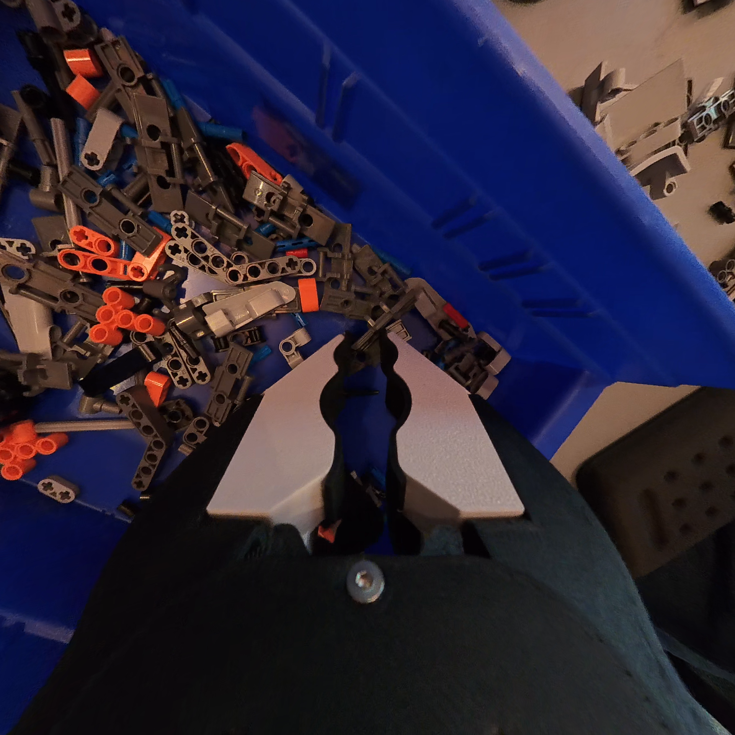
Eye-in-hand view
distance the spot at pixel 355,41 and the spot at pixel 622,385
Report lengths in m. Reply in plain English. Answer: It comes to 0.232 m.
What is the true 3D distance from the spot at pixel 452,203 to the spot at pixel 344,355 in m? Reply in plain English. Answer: That's roughly 0.066 m.
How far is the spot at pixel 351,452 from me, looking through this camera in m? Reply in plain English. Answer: 0.172 m or so.
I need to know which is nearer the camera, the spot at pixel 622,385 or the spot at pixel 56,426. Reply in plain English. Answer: The spot at pixel 56,426 is the nearer one.
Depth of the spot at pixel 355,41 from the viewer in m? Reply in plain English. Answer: Somewhere near 0.064 m.
